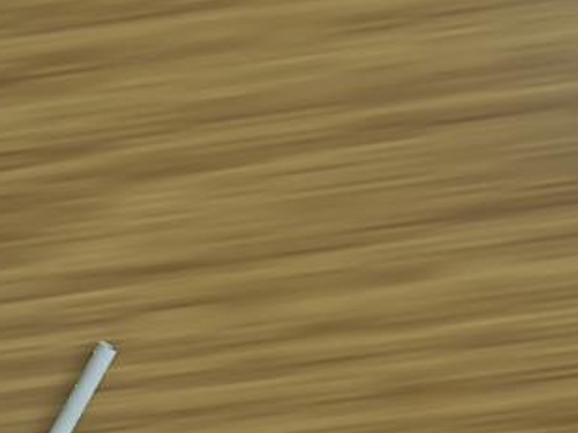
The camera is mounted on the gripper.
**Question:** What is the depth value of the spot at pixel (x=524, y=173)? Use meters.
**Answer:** 0.131 m

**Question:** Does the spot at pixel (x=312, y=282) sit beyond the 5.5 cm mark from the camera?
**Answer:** yes

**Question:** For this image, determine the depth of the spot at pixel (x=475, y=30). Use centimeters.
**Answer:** 13.2 cm

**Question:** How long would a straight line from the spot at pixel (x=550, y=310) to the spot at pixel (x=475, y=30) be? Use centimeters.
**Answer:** 6.1 cm

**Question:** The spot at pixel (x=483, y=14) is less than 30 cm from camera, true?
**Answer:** yes

